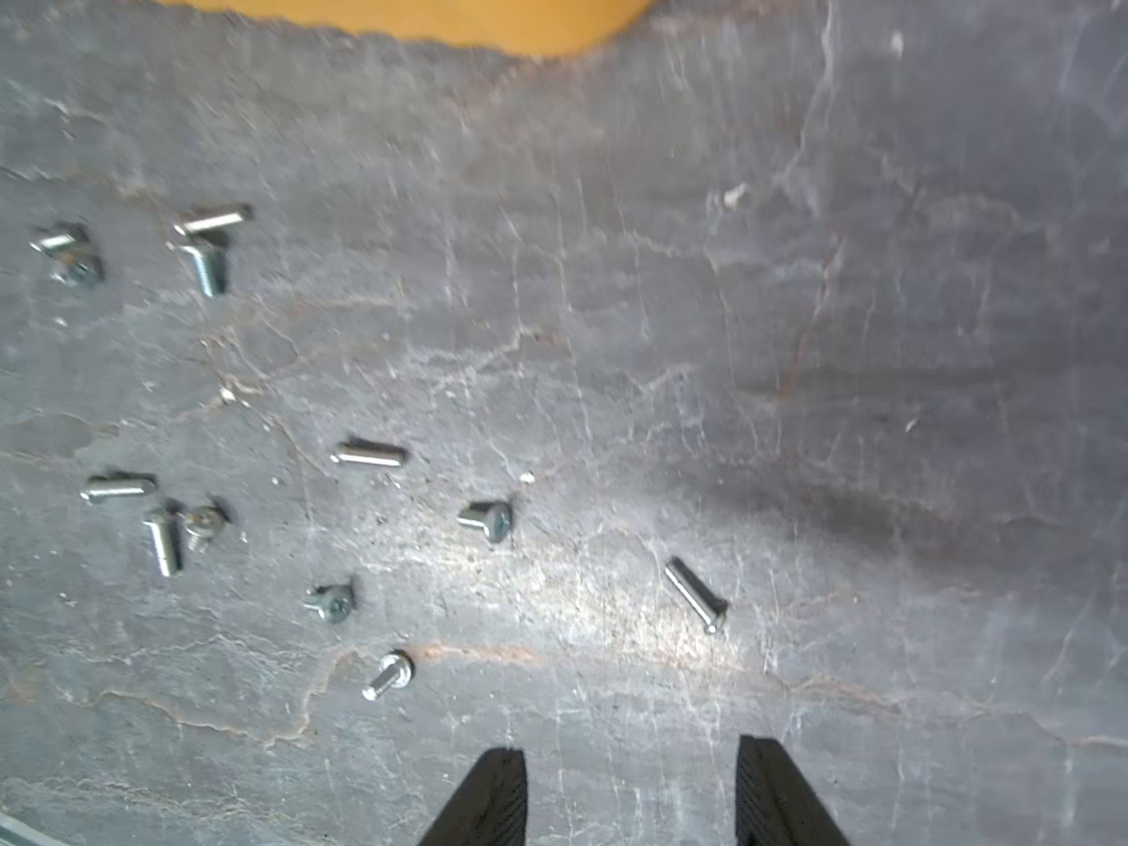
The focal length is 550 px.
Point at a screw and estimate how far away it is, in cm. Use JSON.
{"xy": [711, 609], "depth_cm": 16.7}
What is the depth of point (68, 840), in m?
0.246
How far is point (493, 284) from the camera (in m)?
0.164
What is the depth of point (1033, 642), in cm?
15.1
